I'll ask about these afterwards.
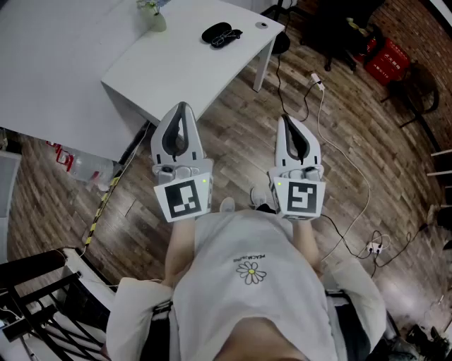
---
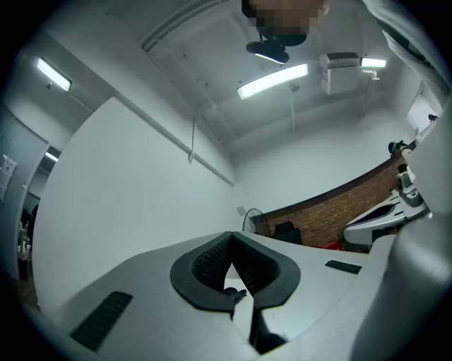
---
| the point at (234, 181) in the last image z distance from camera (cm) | 230 |
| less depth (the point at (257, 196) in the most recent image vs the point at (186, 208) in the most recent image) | point at (186, 208) in the most recent image |
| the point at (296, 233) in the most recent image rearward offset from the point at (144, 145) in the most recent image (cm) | 73 |
